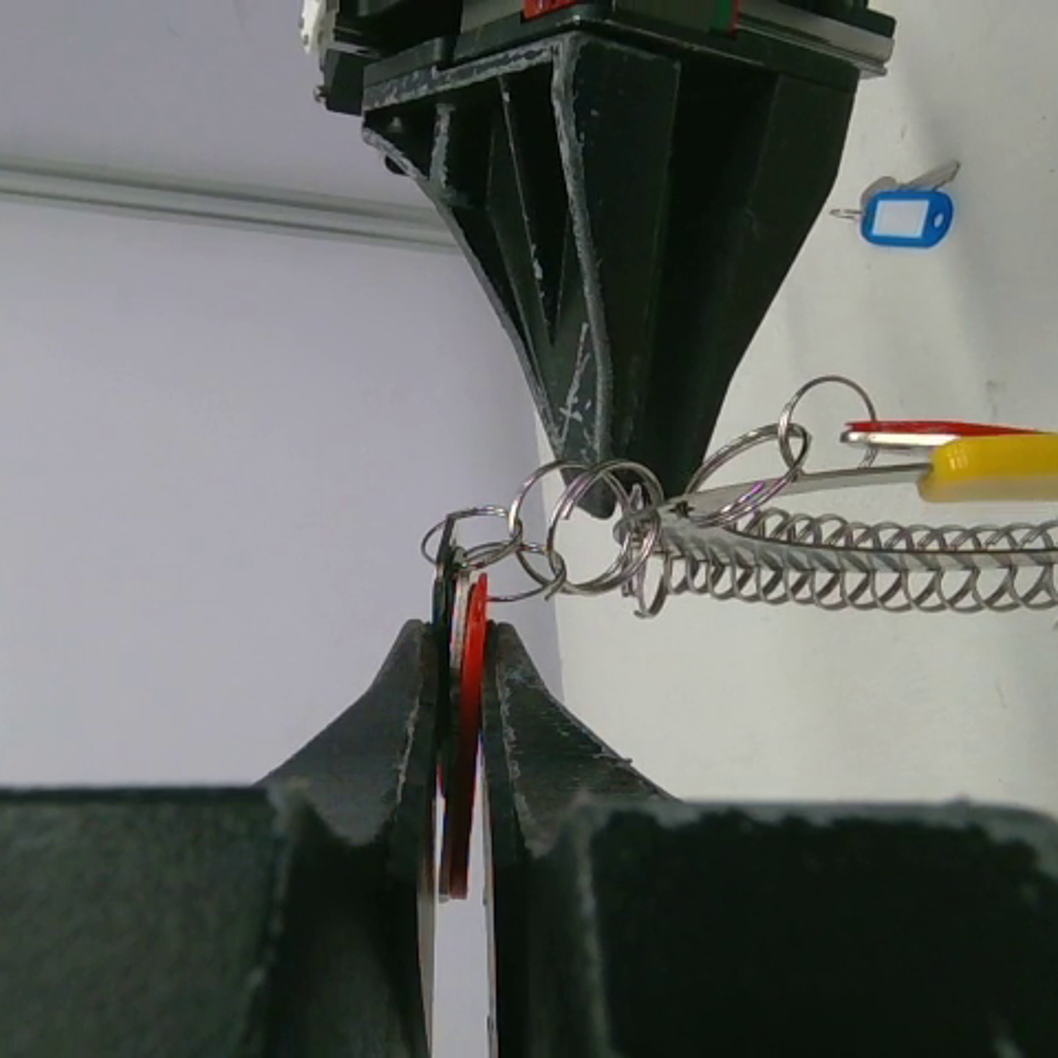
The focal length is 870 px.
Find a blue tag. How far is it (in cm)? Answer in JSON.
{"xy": [902, 219], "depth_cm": 36.1}
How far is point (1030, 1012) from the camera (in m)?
0.03
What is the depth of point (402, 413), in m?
0.81
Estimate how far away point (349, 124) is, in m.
0.77
